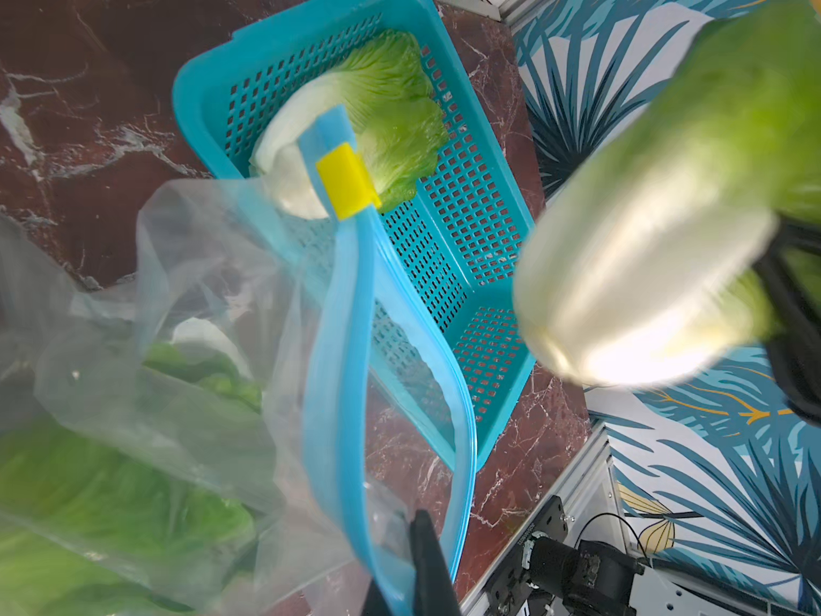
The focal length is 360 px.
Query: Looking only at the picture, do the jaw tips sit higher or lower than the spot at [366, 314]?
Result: Lower
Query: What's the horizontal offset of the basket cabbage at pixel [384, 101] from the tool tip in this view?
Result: 0.021 meters left
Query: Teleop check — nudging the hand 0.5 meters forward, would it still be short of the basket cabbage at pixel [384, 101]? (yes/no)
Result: No
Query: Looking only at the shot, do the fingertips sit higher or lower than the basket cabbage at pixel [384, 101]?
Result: Lower
